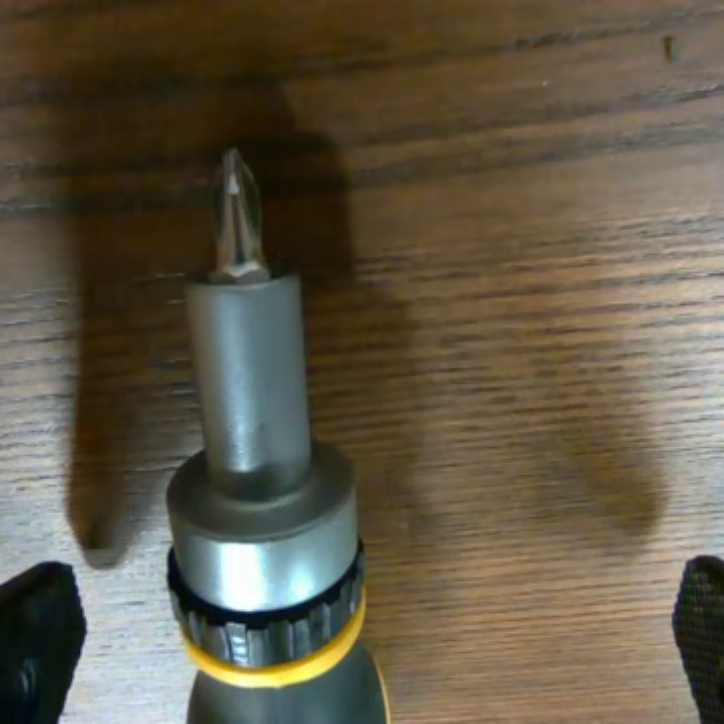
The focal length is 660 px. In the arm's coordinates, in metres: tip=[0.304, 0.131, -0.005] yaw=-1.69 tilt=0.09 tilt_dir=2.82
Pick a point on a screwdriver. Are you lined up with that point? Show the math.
Screwdriver: pixel (268, 550)
Going straight down, the gripper lands at: (377, 594)
Gap right in the image ≈ -0.012 m
Gap up in the image ≈ 0.025 m
Image right, in the arm's axes = (cos(yaw), sin(yaw)) = (cos(-1.69), sin(-1.69)) = (-0.119, -0.993)
Image up, in the arm's axes = (-sin(yaw), cos(yaw)) = (0.993, -0.119)
Move = gap right × image right + gap up × image up = -0.012 × (-0.119, -0.993) + 0.025 × (0.993, -0.119) = (0.026, 0.009) m
Goal = tip + move = (0.304, 0.131) + (0.026, 0.009) = (0.330, 0.140) m
Length of the move = √(0.026² + 0.009²) = 0.028 m
Lined up (within 0.02 m)? 0.028 ≥ 0.02, so no
